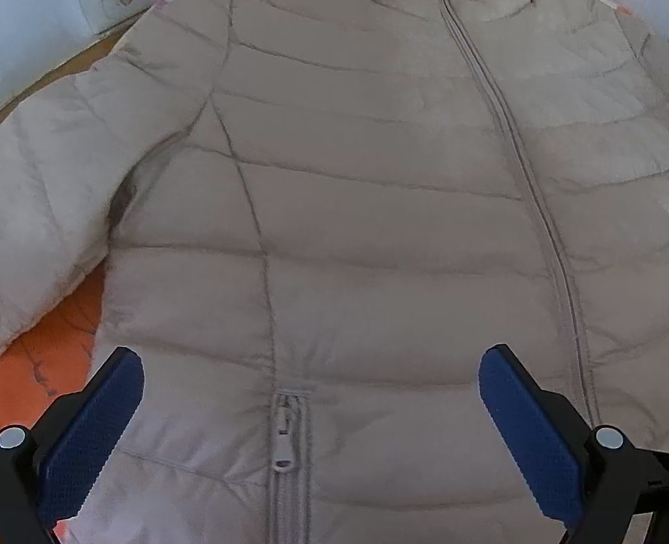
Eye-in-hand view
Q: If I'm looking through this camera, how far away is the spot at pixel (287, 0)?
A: 248mm
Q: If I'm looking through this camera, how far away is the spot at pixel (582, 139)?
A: 209mm
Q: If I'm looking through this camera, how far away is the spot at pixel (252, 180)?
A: 187mm
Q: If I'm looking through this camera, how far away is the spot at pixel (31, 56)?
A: 259mm
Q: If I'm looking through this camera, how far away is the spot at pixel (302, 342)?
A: 159mm
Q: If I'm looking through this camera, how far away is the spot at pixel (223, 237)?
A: 175mm
